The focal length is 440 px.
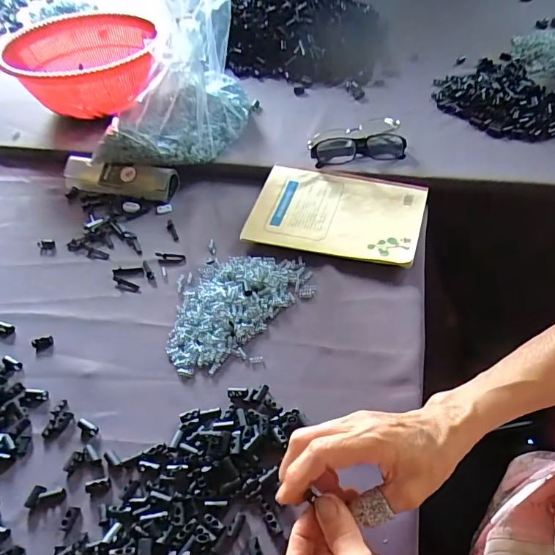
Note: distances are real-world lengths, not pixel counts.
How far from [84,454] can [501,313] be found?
2.450 ft

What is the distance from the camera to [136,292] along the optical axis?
20.87 inches

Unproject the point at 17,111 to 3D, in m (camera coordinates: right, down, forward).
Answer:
(-0.412, -0.261, 0.812)

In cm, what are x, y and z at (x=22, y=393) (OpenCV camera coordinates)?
(-24.1, 11.4, 44.3)

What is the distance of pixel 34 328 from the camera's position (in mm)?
508

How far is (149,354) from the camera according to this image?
0.463 meters

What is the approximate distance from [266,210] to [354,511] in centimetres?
39.2

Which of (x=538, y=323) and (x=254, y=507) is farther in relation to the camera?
(x=538, y=323)

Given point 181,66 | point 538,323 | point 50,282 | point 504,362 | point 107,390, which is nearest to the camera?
point 504,362

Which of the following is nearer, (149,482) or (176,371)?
(149,482)

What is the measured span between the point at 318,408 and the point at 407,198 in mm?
311

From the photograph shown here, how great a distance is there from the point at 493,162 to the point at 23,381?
24.16 inches

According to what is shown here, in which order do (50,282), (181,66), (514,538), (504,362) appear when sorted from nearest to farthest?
(514,538)
(504,362)
(50,282)
(181,66)

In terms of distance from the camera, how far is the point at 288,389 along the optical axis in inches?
15.97

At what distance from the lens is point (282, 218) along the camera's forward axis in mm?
562

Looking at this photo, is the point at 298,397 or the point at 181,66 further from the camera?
the point at 181,66

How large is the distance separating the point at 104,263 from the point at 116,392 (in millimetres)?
190

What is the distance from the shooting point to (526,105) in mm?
647

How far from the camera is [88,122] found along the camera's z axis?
760mm

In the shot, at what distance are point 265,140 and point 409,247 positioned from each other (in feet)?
1.036

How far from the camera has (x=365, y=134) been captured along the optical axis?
2.074ft

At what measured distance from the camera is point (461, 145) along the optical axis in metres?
0.619

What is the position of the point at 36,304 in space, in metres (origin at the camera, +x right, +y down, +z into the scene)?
(-0.268, 0.035, 0.535)
